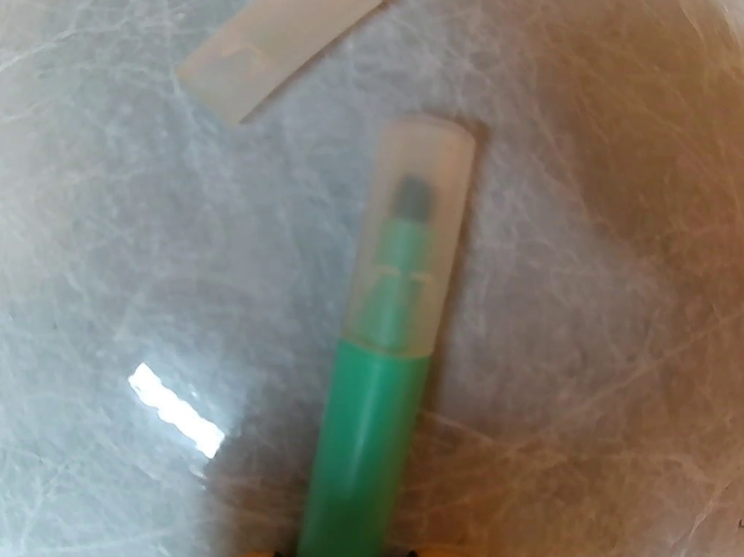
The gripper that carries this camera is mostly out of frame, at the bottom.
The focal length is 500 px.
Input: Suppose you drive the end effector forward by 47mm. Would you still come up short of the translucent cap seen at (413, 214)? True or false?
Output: False
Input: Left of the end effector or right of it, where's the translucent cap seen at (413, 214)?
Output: Right
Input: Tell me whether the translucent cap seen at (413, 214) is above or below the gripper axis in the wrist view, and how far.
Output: Up by 62mm
